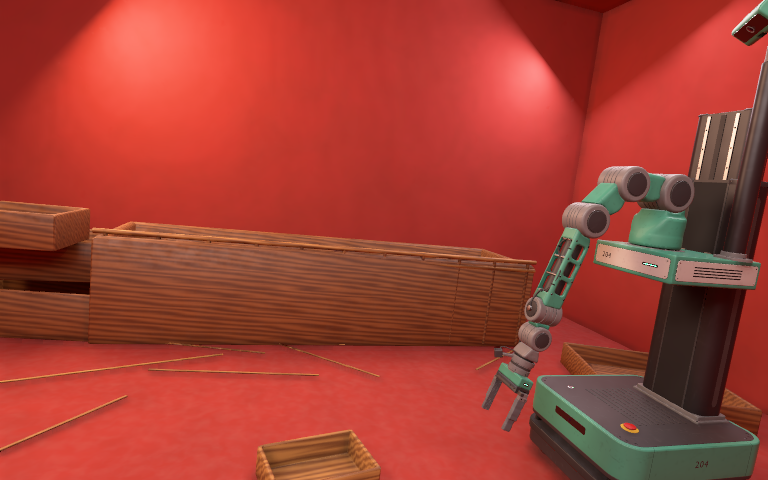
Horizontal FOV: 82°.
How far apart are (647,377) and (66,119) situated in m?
3.175

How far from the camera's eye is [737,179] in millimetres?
1318

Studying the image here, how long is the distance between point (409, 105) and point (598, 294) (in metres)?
1.910

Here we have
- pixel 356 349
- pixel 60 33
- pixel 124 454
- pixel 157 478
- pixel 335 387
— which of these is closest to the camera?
pixel 157 478

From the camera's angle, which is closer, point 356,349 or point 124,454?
point 124,454

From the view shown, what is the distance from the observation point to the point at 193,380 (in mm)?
1805

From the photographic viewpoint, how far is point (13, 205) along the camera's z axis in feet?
7.169

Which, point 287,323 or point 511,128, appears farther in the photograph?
point 511,128

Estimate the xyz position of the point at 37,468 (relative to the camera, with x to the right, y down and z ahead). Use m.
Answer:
(-0.944, 0.623, 1.213)

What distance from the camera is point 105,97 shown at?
261.4 cm

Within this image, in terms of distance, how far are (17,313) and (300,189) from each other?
63.51 inches

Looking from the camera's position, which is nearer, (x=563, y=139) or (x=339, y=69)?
(x=339, y=69)

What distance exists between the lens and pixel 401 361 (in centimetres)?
225.3

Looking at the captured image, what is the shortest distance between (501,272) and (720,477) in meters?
1.421

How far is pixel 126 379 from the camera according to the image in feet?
5.743

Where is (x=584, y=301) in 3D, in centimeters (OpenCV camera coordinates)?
(150.3, 46.1, 333.6)

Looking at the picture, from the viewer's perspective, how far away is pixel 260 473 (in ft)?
4.053

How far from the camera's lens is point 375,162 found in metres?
3.093

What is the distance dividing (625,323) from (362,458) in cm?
233.6

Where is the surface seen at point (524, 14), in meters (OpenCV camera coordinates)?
(1.016, -1.631, 3.219)

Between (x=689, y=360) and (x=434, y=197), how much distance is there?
2046mm

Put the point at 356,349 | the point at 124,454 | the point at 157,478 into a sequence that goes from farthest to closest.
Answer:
1. the point at 356,349
2. the point at 124,454
3. the point at 157,478

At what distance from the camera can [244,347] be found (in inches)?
86.58
